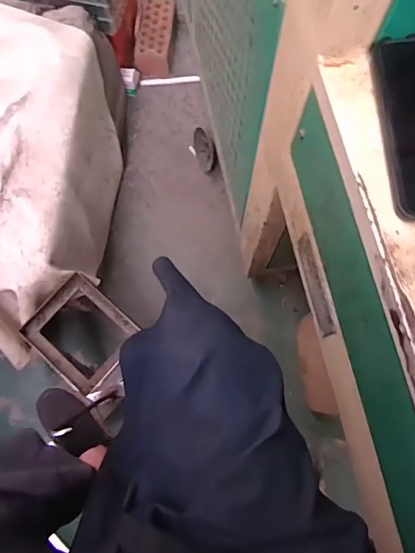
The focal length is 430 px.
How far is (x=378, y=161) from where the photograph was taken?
36.3cm

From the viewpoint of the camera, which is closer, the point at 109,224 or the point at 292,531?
the point at 292,531

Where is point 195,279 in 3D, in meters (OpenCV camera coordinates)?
(-0.034, 0.010, 1.218)

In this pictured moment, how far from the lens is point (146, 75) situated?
4.559 ft

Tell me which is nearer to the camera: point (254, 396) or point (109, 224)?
point (254, 396)

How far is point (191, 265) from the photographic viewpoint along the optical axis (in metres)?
1.224

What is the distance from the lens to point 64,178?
3.223 feet

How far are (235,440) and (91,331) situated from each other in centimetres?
85.0

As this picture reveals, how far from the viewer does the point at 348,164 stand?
0.369 metres

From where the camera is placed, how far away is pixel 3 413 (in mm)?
1159

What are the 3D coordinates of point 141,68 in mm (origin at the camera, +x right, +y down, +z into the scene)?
(-212, -664, 1373)

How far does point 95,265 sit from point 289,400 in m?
0.653

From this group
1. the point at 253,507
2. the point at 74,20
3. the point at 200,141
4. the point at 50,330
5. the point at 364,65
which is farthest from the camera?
the point at 200,141

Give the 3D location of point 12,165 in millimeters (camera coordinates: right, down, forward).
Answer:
(-422, -240, 931)

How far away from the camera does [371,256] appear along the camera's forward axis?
0.359 metres

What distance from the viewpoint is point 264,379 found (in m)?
0.486

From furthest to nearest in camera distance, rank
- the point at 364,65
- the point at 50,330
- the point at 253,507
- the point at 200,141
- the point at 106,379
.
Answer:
the point at 200,141 → the point at 50,330 → the point at 106,379 → the point at 253,507 → the point at 364,65

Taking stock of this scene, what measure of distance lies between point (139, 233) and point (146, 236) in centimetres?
2.3

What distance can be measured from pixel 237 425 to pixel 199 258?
0.791 meters

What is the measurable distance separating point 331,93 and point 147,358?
34.6cm

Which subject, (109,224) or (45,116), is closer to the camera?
(45,116)

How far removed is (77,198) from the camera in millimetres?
1037

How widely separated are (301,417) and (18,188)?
931mm
